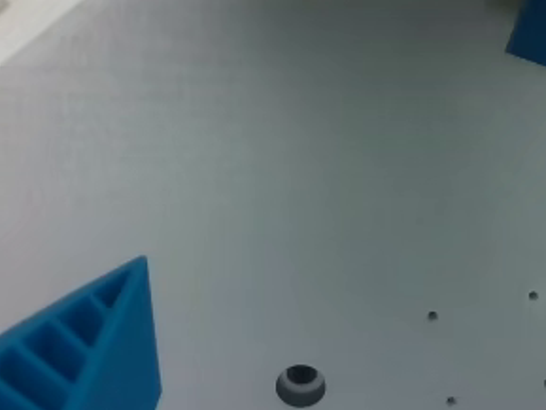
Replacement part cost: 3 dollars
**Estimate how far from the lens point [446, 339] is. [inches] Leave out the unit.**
16.0

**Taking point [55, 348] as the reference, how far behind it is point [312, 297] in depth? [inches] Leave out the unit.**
10.7

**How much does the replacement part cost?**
The replacement part costs 3 dollars.

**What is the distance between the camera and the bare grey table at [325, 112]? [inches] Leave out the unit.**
14.8

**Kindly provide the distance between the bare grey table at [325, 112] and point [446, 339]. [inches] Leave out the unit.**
3.8

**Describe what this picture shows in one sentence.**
A smooth grey surface with several holes in it is seen from above, with a blue ribbed wedge-shaped part at the lower left and a bit of blue at the upper right corner.

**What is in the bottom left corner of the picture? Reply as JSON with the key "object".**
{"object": "blue ribbed wedge-shaped part, probably a gripper finger"}

